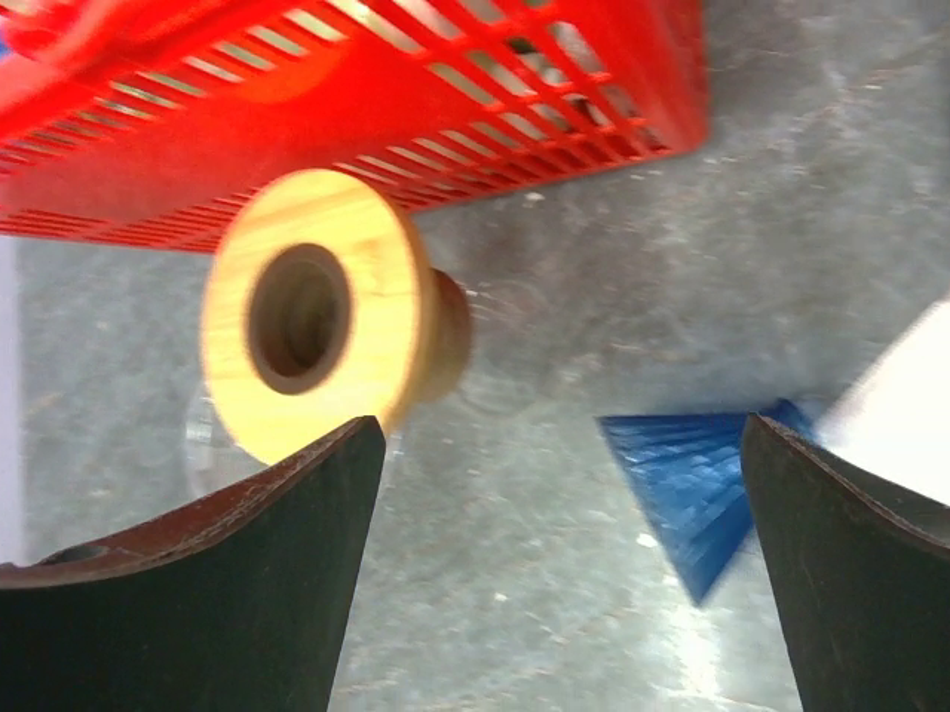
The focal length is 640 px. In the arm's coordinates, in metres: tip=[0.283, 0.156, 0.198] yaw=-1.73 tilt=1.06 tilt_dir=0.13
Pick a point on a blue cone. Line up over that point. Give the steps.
Blue cone: pixel (679, 451)
Going straight down, the gripper lands at: (716, 427)
Gap right in the picture ≈ -0.014 m
Gap up in the picture ≈ -0.009 m
Picture right, in the arm's axes = (cos(yaw), sin(yaw)) = (cos(-1.73), sin(-1.73)) = (-0.159, -0.987)
Picture up, in the arm's axes = (-sin(yaw), cos(yaw)) = (0.987, -0.159)
Move = gap right × picture right + gap up × picture up = -0.014 × (-0.159, -0.987) + (-0.009) × (0.987, -0.159) = (-0.007, 0.015) m
Target = tip + move = (0.283, 0.156) + (-0.007, 0.015) = (0.276, 0.171) m
Distance to move = √((-0.007)² + 0.015²) = 0.017 m
Lined up before moving (within 0.02 m)? 0.017 < 0.02, so yes
